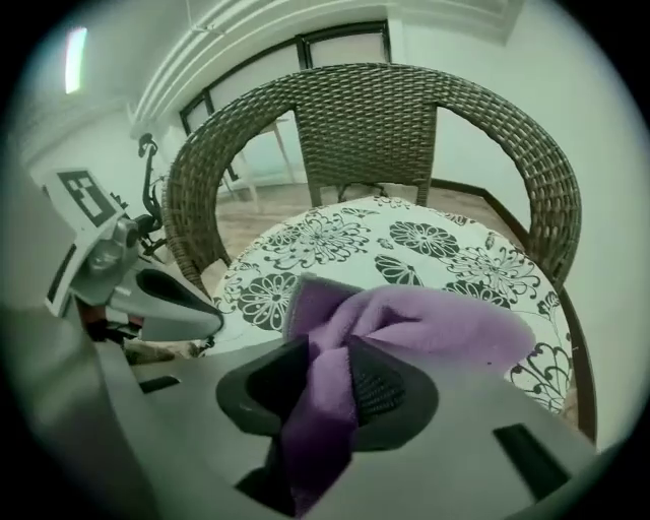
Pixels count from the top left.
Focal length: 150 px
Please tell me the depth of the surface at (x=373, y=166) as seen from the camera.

27.6cm

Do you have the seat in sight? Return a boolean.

True

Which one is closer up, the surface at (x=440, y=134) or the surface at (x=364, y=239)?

The surface at (x=364, y=239)

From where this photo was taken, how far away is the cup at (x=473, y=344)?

This photo doesn't show any cup.

